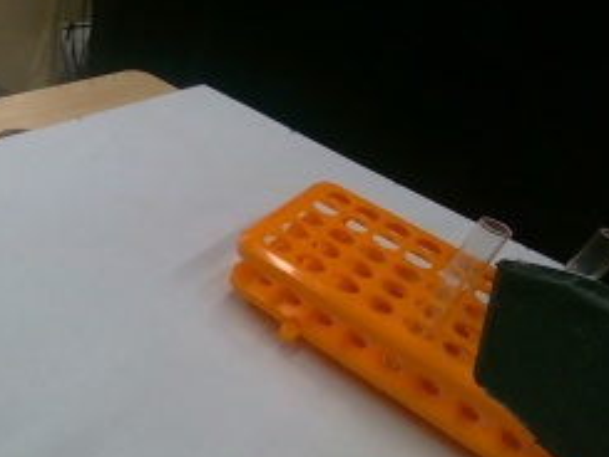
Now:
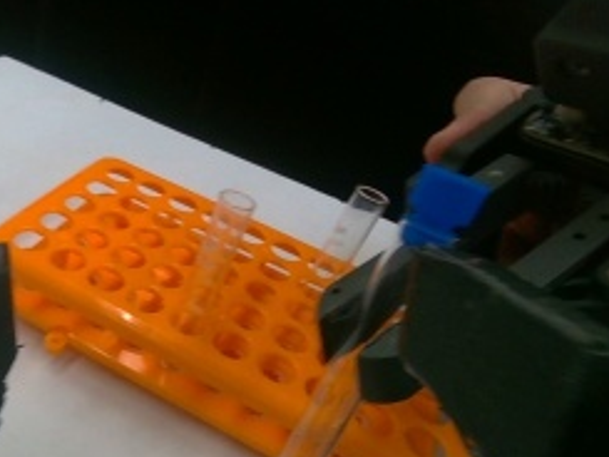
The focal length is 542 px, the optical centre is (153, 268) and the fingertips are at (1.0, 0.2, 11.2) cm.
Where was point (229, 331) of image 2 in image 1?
[455, 341]
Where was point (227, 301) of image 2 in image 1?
[450, 317]
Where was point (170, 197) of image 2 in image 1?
[384, 222]
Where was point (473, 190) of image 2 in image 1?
out of view
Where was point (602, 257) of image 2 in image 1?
out of view
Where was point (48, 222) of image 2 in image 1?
[287, 230]
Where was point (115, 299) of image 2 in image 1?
[354, 299]
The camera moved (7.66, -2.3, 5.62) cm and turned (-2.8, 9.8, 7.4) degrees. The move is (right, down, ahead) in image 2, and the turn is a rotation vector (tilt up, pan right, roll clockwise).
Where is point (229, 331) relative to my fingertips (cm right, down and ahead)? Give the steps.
Same point in image 1: (455, 341)
Lens distortion: small
With the camera's turn undone = (455, 341) rotated by (2.8, -9.8, -7.4) degrees = (347, 279)
Shift in x = 347 - 229 = 118 px
Pixels from centre = 347 - 153 = 194 px
Depth = (focal length · move right - pixels from centre · move ahead) / shift = (542 · 7.66 - 194 · 5.62) / 118 = (4151.72 - 1090.28) / 118 = 3061.44 / 118 = 25.9 cm
Right of the camera = (x - centre x) · depth / focal length = (229 - 153) · 25.9 / 542 = 3.6 cm
Down from the camera = (y - centre y) · depth / focal length = (331 - 268) · 25.9 / 542 = 3.0 cm
Offset = (right, down, depth) - fingertips = (3.6, 3.0, 25.9) - (1.0, 0.2, 11.2) = (2.6, 2.8, 14.7) cm
Between the fingers? no
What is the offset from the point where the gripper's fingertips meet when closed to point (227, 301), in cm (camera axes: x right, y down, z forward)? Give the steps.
Same point in image 1: (450, 317)
Lens distortion: small
With the camera's turn undone = (450, 317) rotated by (2.8, -9.8, -7.4) degrees = (340, 258)
Shift in x = 340 - 227 = 113 px
Pixels from centre = 340 - 153 = 187 px
Depth = (focal length · move right - pixels from centre · move ahead) / shift = (542 · 7.66 - 187 · 5.62) / 113 = (4151.72 - 1050.94) / 113 = 3100.78 / 113 = 27.4 cm
Right of the camera = (x - centre x) · depth / focal length = (227 - 153) · 27.4 / 542 = 3.7 cm
Down from the camera = (y - centre y) · depth / focal length = (301 - 268) · 27.4 / 542 = 1.7 cm
Offset = (right, down, depth) - fingertips = (3.7, 1.7, 27.4) - (1.0, 0.2, 11.2) = (2.7, 1.5, 16.2) cm
Between the fingers? no
